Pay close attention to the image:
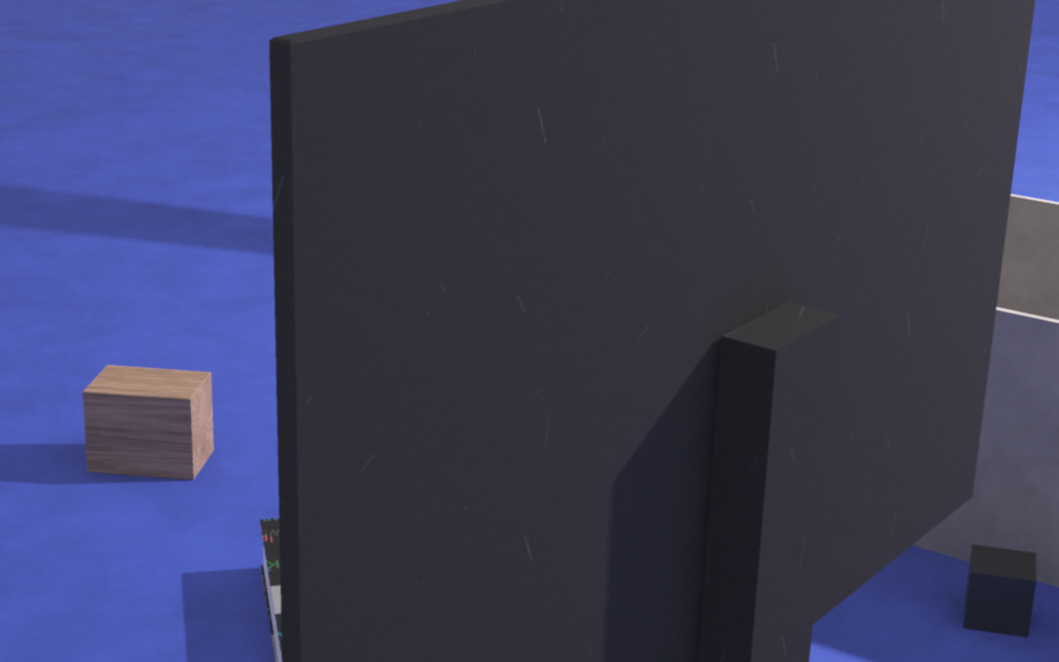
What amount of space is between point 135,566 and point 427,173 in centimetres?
63.5

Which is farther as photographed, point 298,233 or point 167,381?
point 167,381

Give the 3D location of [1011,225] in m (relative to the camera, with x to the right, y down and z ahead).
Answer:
(0.358, -0.078, 1.342)

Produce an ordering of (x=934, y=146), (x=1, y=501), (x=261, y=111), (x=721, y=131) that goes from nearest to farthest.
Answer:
(x=721, y=131) < (x=934, y=146) < (x=1, y=501) < (x=261, y=111)

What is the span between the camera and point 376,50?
51.5 centimetres

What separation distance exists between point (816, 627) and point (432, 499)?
533mm

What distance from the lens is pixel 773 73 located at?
708 mm

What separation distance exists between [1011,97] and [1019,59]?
0.02m

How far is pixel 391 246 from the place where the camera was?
21.30 inches

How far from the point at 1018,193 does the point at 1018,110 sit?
3.573ft

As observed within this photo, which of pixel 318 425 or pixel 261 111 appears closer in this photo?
pixel 318 425

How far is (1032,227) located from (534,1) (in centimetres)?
84.9

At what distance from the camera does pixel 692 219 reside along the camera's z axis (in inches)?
26.90

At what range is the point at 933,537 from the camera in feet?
3.81

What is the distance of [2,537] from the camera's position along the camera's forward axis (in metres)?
1.14

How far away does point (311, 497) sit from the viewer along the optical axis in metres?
0.54

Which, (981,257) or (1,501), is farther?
(1,501)

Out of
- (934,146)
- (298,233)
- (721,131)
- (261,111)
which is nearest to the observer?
(298,233)

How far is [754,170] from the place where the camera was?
713mm

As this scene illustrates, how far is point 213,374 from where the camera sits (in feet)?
4.63

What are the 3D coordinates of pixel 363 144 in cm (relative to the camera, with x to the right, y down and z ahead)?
(-4.8, -5.4, 52.0)

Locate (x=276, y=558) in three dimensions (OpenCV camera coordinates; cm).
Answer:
(-14.8, 13.3, 106.0)

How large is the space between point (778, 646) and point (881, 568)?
0.17m
